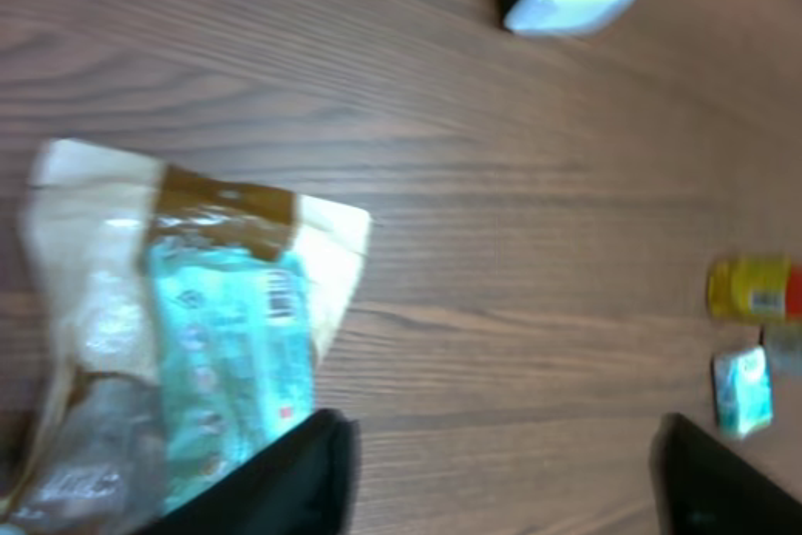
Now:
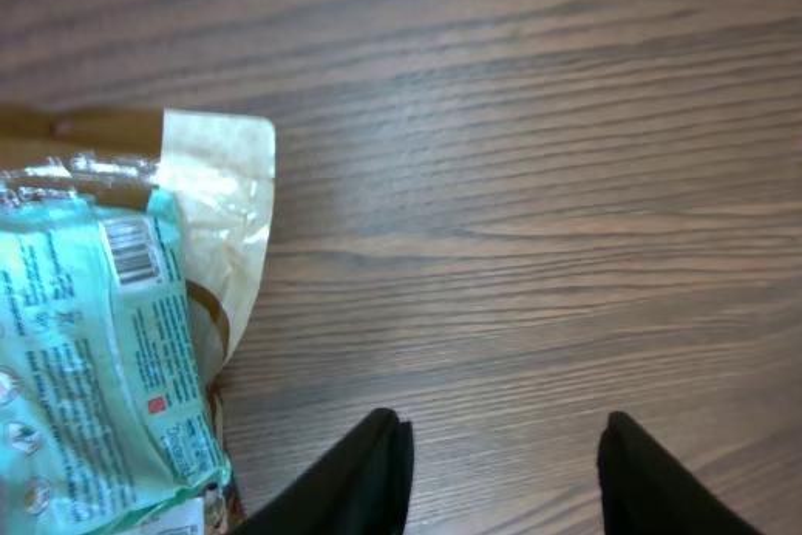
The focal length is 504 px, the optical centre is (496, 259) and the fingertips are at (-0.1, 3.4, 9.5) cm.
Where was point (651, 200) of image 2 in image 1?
[604, 306]
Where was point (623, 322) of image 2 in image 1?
[577, 394]
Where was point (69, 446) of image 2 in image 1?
[242, 432]
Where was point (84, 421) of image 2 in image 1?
[250, 416]
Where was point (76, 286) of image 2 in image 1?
[248, 315]
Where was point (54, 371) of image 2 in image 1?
[234, 376]
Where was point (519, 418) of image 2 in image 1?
[498, 463]
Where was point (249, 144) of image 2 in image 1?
[352, 227]
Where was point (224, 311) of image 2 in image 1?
[317, 349]
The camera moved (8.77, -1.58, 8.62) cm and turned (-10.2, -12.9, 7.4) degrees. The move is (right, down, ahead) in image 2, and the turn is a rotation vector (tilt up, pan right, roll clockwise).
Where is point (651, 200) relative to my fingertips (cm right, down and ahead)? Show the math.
Same point in image 1: (604, 306)
Lens distortion: small
Without the rotation = (604, 306) rotated by (10.2, 12.9, -7.4) degrees = (731, 193)
Parallax in x = 731 − 651 = 80 px
Pixels from centre = 731 − 496 = 235 px
Depth = (focal length × move right − pixels from centre × move ahead) / parallax = (504 × 8.77 − 235 × 8.62) / 80 = (4420.08 − 2025.7) / 80 = 2394.38 / 80 = 29.9 cm
Right of the camera = (x − centre x) × depth / focal length = (651 − 496) × 29.9 / 504 = 9.2 cm
Down from the camera = (y − centre y) × depth / focal length = (200 − 259) × 29.9 / 504 = -3.5 cm
Offset = (right, down, depth) − fingertips = (9.2, -3.5, 29.9) − (-0.1, 3.4, 9.5) = (9.3, -6.9, 20.4) cm
Between the fingers? no
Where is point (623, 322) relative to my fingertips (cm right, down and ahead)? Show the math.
Same point in image 1: (577, 394)
Lens distortion: small
Without the rotation = (577, 394) rotated by (10.2, 12.9, -7.4) degrees = (707, 288)
Parallax in x = 707 − 623 = 84 px
Pixels from centre = 707 − 496 = 211 px
Depth = (focal length × move right − pixels from centre × move ahead) / parallax = (504 × 8.77 − 211 × 8.62) / 84 = (4420.08 − 1818.82) / 84 = 2601.26 / 84 = 31.0 cm
Right of the camera = (x − centre x) × depth / focal length = (623 − 496) × 31.0 / 504 = 7.8 cm
Down from the camera = (y − centre y) × depth / focal length = (322 − 259) × 31.0 / 504 = 3.9 cm
Offset = (right, down, depth) − fingertips = (7.8, 3.9, 31.0) − (-0.1, 3.4, 9.5) = (7.9, 0.5, 21.5) cm
Between the fingers? no
